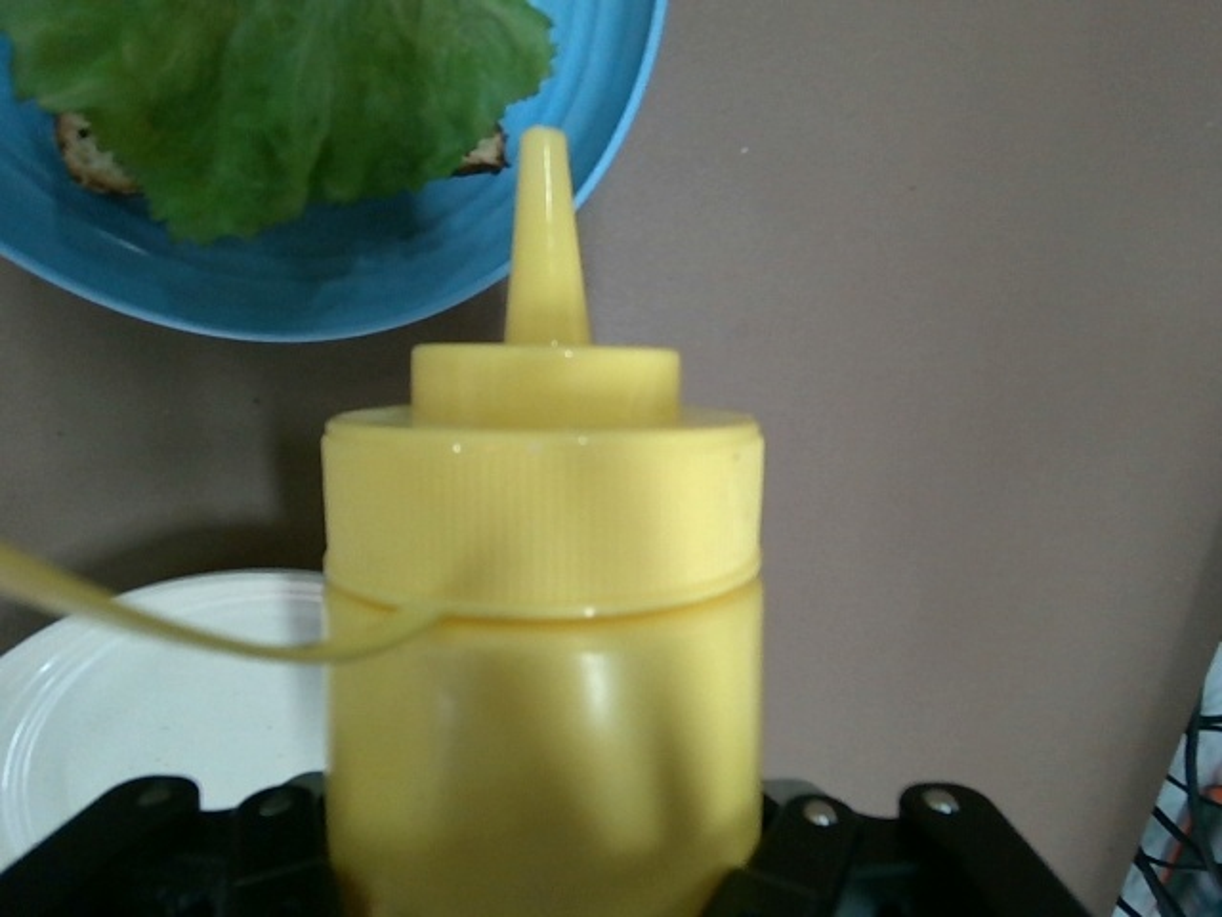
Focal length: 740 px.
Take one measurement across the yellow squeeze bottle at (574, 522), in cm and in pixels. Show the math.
Physical span ≈ 5.5 cm
Edges: (327, 522), (758, 522)
Span in the image = 758 - 327 = 431 px
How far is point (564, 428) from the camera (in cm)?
8.3
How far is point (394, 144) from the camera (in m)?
0.187
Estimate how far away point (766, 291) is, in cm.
25.5
